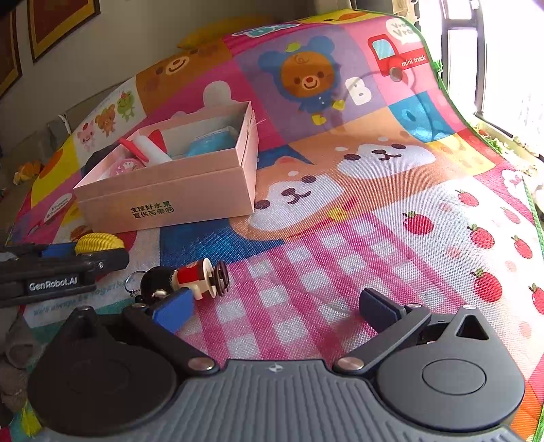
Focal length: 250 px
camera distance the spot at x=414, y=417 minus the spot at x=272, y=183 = -25.0 cm
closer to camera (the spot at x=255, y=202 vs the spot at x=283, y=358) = the spot at x=283, y=358
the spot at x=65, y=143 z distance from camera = 41.6 cm
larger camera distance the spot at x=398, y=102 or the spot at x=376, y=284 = the spot at x=398, y=102
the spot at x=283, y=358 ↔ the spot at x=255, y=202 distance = 16.4 cm
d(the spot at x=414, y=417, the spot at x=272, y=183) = 26.7 cm
